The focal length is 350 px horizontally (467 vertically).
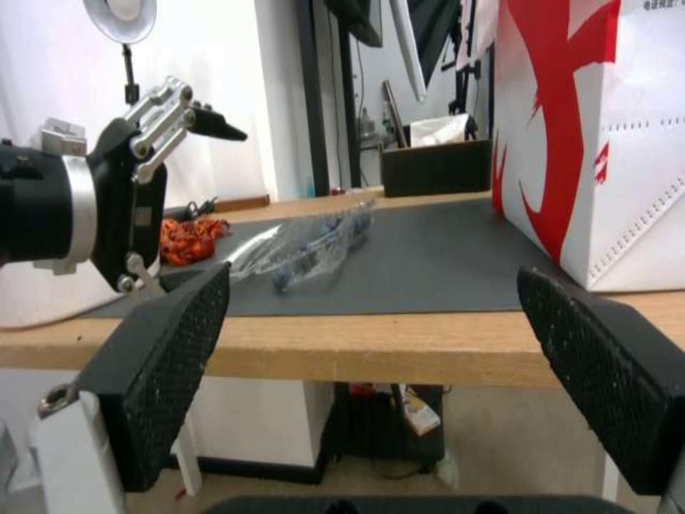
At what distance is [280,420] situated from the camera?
1212 mm

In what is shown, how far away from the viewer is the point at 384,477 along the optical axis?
3.983ft

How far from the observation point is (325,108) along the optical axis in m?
1.15

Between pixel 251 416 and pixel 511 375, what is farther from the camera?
pixel 251 416

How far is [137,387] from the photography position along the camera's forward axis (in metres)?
0.07

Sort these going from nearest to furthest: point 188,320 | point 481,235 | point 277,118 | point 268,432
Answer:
point 188,320 → point 481,235 → point 277,118 → point 268,432

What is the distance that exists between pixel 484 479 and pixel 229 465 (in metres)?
0.92

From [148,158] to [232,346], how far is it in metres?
0.13

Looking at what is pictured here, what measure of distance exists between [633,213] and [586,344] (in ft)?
0.77

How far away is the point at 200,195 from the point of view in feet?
3.30

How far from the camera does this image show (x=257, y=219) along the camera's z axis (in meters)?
0.76

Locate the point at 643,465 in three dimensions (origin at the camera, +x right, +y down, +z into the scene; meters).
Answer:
(0.062, 0.031, 0.072)

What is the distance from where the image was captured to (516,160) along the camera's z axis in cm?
38.7

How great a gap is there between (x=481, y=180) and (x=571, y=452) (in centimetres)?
94.4

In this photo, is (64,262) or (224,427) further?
(224,427)

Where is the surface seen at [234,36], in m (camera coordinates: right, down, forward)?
(-0.284, -0.440, 0.889)

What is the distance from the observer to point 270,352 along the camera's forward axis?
284 mm

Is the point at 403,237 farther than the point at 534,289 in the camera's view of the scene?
Yes

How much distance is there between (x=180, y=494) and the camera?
50.76 inches

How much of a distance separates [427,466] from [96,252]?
3.941 feet

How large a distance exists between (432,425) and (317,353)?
1098mm

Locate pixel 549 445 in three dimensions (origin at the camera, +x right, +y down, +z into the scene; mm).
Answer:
(732, 488, 1231)

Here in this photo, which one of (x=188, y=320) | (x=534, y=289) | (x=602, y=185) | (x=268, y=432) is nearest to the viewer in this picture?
(x=188, y=320)
